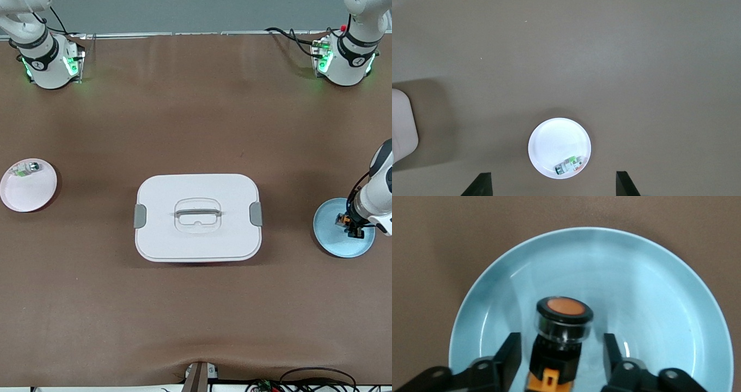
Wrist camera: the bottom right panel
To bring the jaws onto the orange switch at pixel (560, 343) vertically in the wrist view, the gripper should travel 19 mm up.
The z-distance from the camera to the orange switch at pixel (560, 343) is 134 mm.
